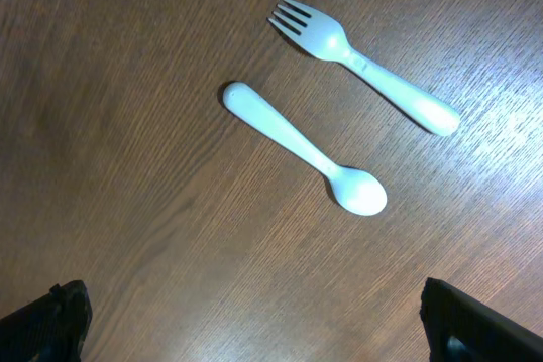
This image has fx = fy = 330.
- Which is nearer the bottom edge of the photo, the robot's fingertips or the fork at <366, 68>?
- The robot's fingertips
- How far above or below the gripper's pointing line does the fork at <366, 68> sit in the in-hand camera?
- Up: 47 millimetres
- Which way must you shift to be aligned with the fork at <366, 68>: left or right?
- Right
